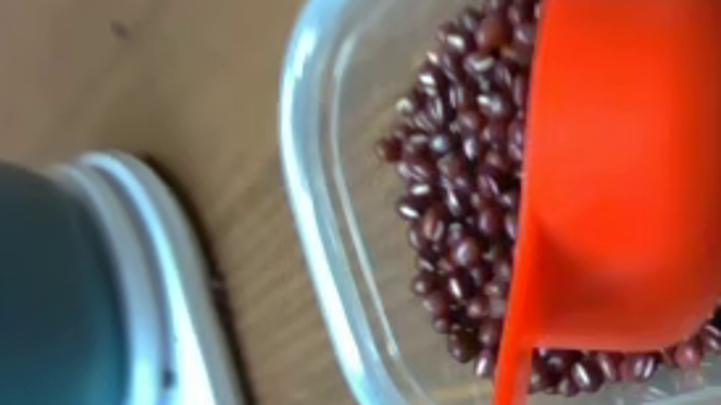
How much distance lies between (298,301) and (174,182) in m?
0.109

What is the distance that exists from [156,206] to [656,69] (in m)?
0.313

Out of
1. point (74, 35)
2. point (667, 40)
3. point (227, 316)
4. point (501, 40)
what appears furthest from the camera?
point (74, 35)

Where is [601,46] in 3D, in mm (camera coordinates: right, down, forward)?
(34, -22, 118)

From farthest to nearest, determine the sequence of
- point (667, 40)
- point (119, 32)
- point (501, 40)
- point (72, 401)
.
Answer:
point (119, 32), point (72, 401), point (501, 40), point (667, 40)

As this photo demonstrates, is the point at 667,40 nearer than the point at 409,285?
Yes

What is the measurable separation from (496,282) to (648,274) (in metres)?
0.084

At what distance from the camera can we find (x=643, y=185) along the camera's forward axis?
0.371 ft

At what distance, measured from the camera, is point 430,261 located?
0.686 feet

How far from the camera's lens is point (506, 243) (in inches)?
7.70

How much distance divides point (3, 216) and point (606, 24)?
0.299 m

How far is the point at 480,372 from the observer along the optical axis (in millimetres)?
199

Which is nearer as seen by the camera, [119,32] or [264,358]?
[264,358]

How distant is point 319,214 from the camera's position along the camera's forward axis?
205 millimetres

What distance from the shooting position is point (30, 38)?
1.840ft

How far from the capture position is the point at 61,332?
0.359m

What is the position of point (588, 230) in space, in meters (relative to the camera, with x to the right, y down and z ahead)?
(0.031, 0.004, 0.114)

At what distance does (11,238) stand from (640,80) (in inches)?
11.80

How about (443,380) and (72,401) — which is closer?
(443,380)

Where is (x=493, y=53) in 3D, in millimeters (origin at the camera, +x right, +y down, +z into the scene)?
(31, -34, 195)

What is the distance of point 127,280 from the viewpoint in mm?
383

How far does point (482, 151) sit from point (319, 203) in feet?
0.132

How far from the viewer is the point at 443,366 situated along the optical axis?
0.198 metres
